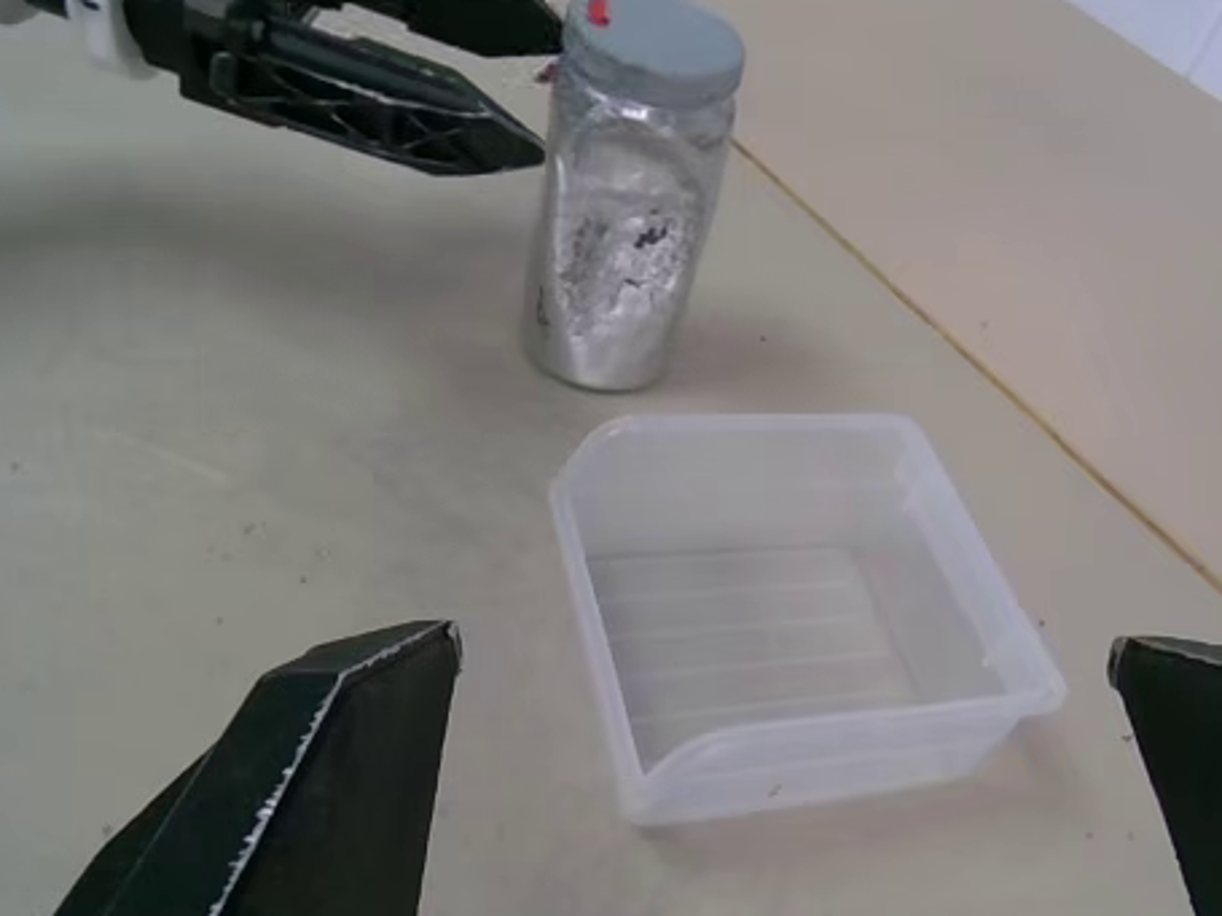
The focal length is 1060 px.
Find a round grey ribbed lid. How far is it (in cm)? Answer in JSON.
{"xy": [653, 49], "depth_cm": 28.3}
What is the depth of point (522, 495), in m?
0.314
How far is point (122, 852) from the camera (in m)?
0.062
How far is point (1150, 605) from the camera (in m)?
0.343
